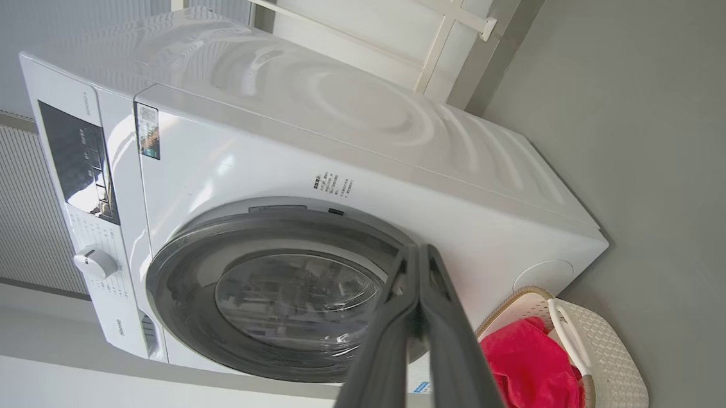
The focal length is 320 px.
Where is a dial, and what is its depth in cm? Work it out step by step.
Pixel: (94, 262)
Edge pixels: (80, 250), (110, 275)
Apparent size = sqrt((110 - 80)**2 + (275 - 250)**2) = 39 px
Real size ~ 5.8 cm
Distance from the camera = focal length * real size / apparent size = 320 * 5.8 / 39 = 47.6 cm
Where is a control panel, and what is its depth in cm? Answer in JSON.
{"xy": [78, 158], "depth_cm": 39.2}
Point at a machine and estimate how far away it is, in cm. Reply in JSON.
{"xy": [382, 138], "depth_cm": 50.2}
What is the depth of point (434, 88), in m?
1.36
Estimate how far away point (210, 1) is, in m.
1.11
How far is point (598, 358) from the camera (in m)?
0.40
